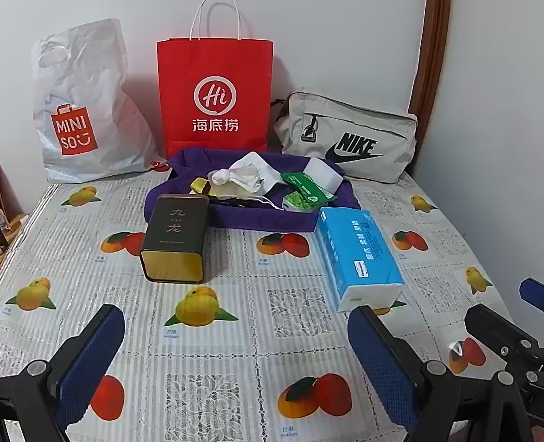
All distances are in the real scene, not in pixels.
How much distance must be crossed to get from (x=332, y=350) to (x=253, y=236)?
217 mm

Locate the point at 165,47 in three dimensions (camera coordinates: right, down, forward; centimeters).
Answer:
(-19.1, -33.5, 44.2)

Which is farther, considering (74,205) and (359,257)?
(74,205)

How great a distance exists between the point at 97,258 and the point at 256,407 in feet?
1.004

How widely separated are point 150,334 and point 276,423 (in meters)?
0.174

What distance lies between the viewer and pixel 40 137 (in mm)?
417

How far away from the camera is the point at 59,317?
0.900ft

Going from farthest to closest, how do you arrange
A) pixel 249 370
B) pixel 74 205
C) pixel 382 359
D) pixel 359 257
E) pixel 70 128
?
1. pixel 74 205
2. pixel 70 128
3. pixel 359 257
4. pixel 249 370
5. pixel 382 359

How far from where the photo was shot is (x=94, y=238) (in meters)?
0.394

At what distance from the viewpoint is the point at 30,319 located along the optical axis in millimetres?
257

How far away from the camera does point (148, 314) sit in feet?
1.029

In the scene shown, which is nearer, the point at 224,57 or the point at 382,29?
the point at 224,57

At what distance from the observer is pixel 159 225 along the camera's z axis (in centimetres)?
35.1

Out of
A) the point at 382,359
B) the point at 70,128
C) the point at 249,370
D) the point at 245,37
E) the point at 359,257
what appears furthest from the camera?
the point at 245,37

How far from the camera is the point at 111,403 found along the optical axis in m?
0.215

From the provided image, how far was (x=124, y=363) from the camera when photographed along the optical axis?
0.256 m

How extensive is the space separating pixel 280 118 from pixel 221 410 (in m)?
0.603

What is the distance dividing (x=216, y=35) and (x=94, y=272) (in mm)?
559

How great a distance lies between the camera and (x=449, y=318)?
360 millimetres

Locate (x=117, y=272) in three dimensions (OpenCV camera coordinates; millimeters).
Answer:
(-217, 72, 354)

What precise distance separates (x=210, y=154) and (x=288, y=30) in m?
0.367

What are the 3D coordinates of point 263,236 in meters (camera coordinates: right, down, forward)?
(-0.014, 0.025, 0.452)

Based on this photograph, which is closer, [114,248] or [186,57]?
[114,248]
